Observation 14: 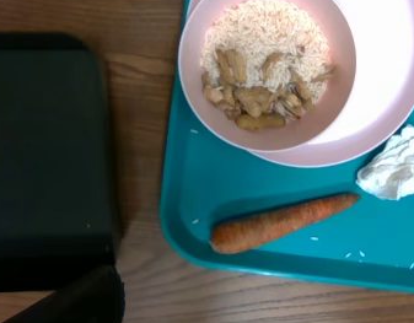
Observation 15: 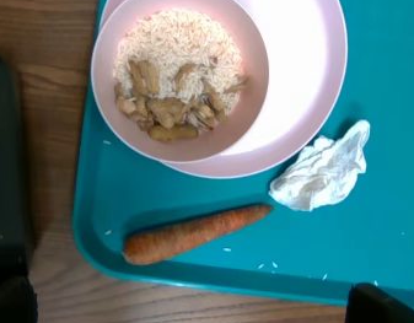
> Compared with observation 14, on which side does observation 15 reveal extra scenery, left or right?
right
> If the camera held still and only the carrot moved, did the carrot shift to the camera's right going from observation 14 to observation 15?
no
